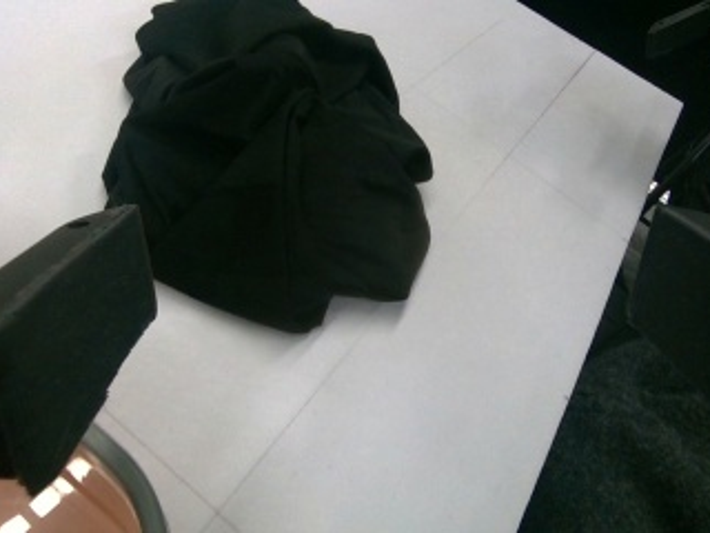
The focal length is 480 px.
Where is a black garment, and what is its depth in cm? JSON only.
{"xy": [269, 161], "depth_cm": 21.7}
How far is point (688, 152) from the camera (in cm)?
92.1
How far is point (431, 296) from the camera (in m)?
0.266
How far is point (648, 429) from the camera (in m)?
0.255
